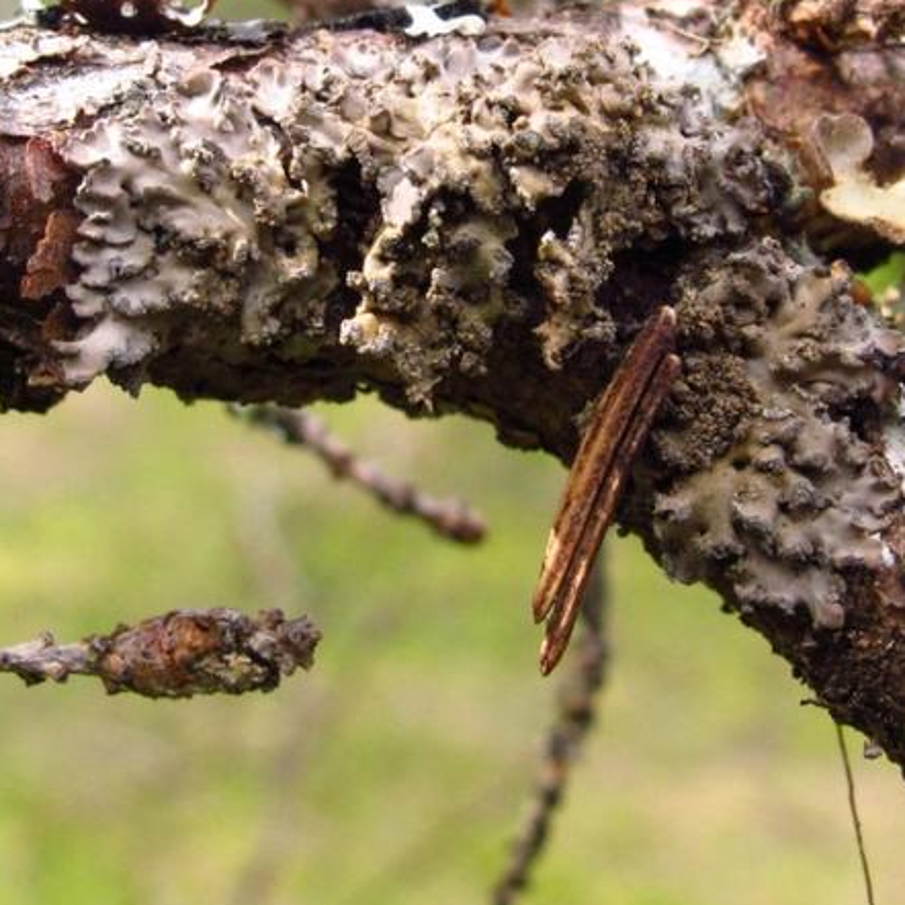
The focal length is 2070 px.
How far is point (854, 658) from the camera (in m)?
0.129
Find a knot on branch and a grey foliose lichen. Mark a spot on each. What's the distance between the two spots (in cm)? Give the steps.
Knot on branch: pixel (205, 654), depth ≈ 12.1 cm
Grey foliose lichen: pixel (416, 189), depth ≈ 13.1 cm
Offset in the image plane ≈ 3.1 cm
Depth offset = 13.1 − 12.1 = 1.0 cm
Straight-line distance = √(offset in the image plane² + depth offset²) = √(3.1² + 1.0²) = 3.3 cm
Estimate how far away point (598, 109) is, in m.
0.134
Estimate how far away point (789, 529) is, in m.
0.129
